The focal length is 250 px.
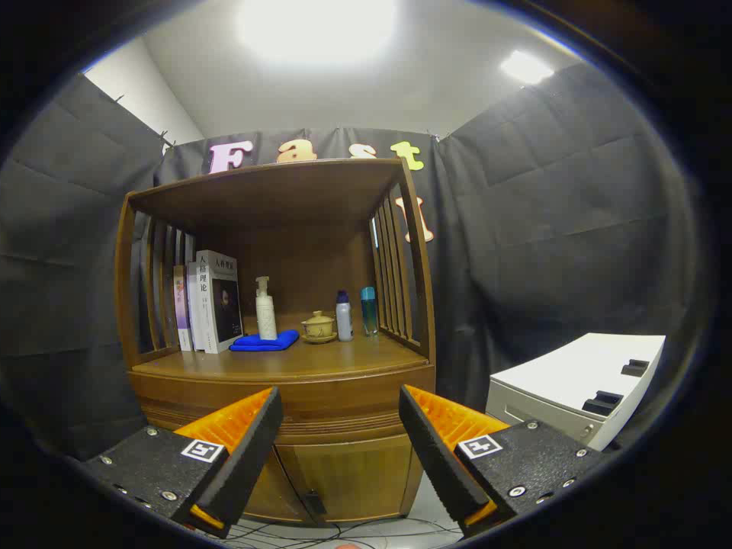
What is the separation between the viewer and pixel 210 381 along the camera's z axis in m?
0.33

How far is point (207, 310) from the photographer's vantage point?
21.22 inches

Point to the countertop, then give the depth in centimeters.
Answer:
(330, 358), 46.7 centimeters

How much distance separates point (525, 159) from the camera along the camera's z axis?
1039 millimetres

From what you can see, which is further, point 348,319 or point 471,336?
point 471,336

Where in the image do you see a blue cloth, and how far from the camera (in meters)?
(258,344), 0.575 meters

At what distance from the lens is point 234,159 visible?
1281 mm

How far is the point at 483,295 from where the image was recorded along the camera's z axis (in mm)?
1288

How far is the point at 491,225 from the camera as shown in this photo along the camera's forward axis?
4.215 feet

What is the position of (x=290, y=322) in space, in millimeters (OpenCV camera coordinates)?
(-251, 187, 799)

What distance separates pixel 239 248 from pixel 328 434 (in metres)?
0.72

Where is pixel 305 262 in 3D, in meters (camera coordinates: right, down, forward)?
(-0.203, -0.047, 0.823)

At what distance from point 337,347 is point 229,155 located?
5.041ft

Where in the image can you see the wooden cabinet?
[345,465]

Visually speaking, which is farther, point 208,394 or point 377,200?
point 377,200

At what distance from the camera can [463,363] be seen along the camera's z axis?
1.34 m

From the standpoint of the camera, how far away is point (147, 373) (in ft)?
1.00

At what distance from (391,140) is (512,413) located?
184.9 cm

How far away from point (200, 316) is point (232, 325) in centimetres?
12.3

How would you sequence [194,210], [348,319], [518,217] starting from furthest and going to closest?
[518,217] → [348,319] → [194,210]
